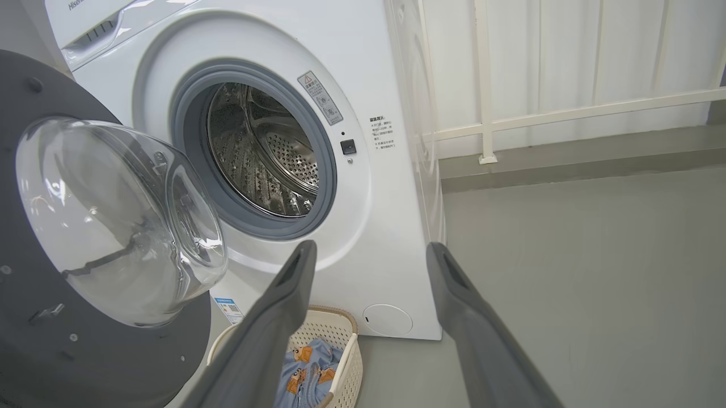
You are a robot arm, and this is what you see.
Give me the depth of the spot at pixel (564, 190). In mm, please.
1004 millimetres

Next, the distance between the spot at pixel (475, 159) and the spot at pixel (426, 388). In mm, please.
931 millimetres

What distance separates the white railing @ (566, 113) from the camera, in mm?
977 millimetres

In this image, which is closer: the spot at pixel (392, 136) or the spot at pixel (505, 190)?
The spot at pixel (392, 136)

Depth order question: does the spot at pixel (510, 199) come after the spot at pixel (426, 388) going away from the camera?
Yes

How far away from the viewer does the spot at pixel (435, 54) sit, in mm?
1025 millimetres

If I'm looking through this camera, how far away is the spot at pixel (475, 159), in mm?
1188 millimetres

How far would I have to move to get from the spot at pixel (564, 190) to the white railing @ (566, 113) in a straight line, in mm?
280 millimetres

